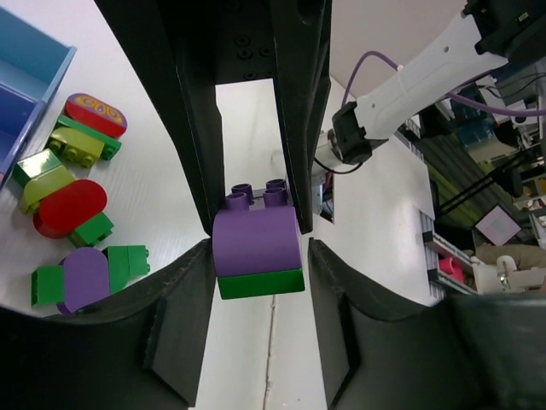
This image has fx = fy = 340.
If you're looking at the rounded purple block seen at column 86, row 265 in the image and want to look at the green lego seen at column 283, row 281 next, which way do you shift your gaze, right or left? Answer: Right
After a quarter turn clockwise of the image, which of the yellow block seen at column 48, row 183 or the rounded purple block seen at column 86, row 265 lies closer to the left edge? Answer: The rounded purple block
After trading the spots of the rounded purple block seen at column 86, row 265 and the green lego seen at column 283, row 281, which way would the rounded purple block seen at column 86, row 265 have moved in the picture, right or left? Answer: Right
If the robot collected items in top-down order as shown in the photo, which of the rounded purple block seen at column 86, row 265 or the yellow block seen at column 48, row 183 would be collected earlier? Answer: The yellow block
